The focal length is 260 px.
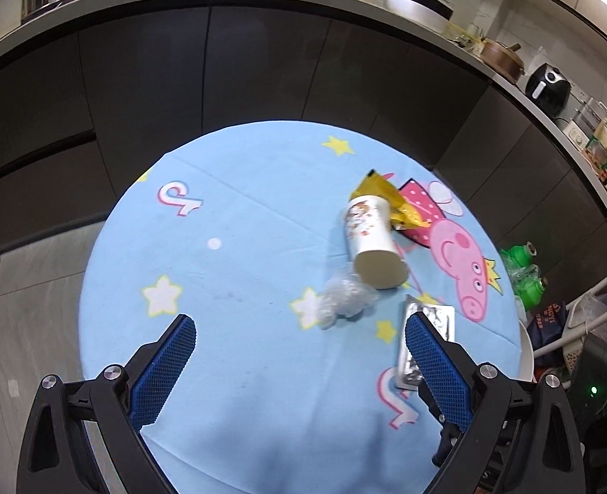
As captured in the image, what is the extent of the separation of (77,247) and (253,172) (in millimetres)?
894

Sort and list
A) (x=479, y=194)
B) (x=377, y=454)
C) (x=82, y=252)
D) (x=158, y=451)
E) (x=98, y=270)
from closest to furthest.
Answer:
1. (x=158, y=451)
2. (x=377, y=454)
3. (x=98, y=270)
4. (x=82, y=252)
5. (x=479, y=194)

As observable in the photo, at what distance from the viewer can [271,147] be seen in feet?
1.16

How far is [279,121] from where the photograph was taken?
0.40 m

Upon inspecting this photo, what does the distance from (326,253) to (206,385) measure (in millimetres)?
176

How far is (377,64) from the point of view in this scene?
733 mm

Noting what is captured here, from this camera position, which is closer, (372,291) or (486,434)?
(486,434)

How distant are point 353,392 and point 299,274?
123mm

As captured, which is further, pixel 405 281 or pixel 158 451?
pixel 405 281

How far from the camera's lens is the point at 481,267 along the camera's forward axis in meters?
0.33

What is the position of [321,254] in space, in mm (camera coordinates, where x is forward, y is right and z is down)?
(277, 19, 8)

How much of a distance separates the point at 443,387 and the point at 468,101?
153.1 centimetres

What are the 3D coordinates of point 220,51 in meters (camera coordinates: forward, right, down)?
(0.529, -0.217, -0.511)

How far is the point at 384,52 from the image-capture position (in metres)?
0.69

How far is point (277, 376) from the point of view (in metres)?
0.20

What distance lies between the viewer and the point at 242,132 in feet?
1.18

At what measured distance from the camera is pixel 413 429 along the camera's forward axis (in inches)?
7.52

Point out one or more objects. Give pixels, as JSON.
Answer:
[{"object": "blister pack", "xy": [433, 317]}]
